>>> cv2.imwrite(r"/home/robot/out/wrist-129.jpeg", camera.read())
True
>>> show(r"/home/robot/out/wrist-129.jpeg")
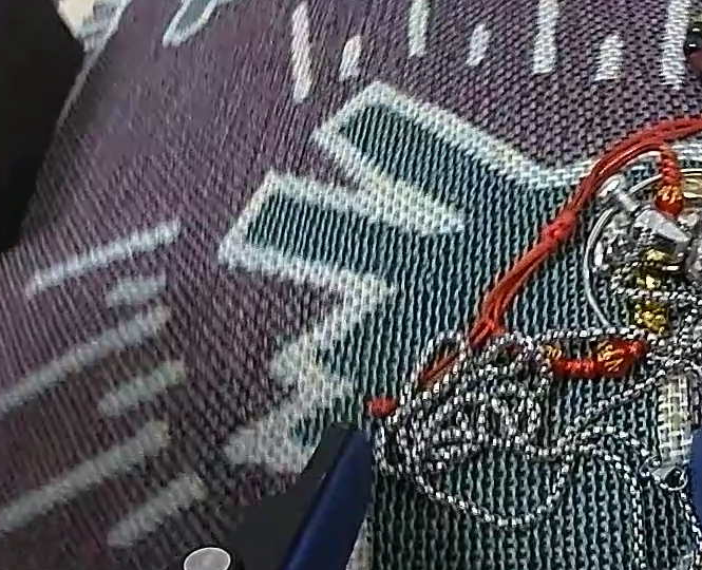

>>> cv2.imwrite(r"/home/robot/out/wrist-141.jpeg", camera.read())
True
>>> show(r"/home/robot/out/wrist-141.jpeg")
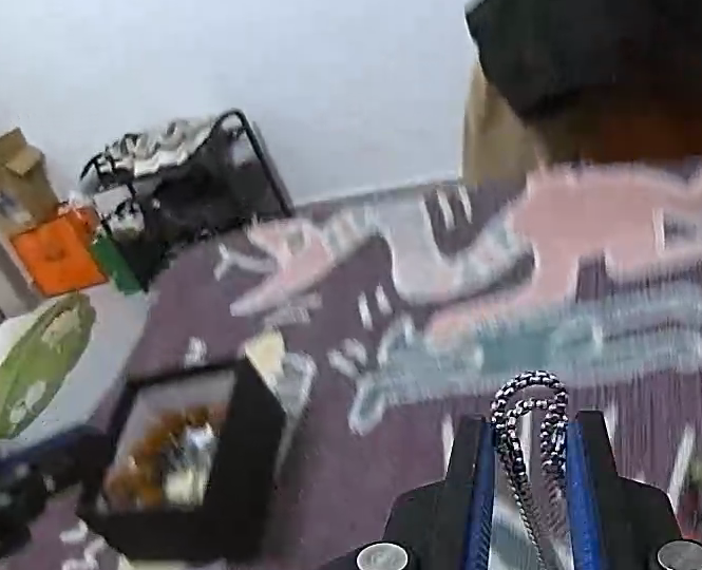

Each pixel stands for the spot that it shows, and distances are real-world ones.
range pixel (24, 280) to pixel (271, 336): 2.645 m.
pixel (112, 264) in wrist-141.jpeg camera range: 2.376 m.
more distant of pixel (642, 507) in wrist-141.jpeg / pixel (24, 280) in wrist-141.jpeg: Pixel (24, 280) in wrist-141.jpeg.
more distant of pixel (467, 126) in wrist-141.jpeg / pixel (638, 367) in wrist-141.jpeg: Pixel (467, 126) in wrist-141.jpeg.
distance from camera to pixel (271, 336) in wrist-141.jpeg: 0.522 m.
